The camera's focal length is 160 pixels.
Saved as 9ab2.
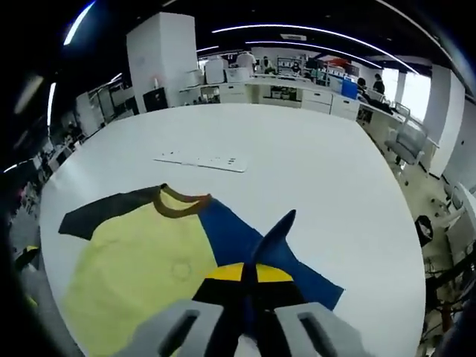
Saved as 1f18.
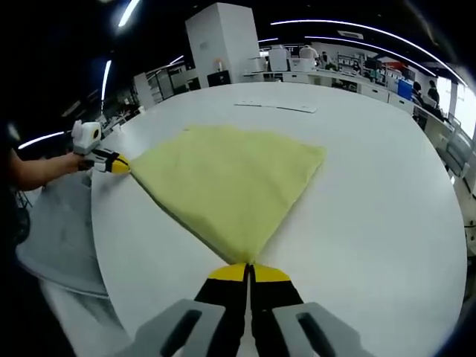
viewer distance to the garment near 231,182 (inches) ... 7.7
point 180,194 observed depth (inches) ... 7.8
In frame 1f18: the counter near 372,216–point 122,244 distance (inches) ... 12.7
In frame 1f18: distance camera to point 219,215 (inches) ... 6.4
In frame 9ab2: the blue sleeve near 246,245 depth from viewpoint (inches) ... 8.4
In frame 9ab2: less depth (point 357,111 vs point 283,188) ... point 283,188
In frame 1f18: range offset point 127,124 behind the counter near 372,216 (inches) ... 35.0
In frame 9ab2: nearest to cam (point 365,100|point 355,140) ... point 355,140
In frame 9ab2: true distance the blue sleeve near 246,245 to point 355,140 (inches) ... 21.5
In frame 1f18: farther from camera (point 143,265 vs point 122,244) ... point 122,244
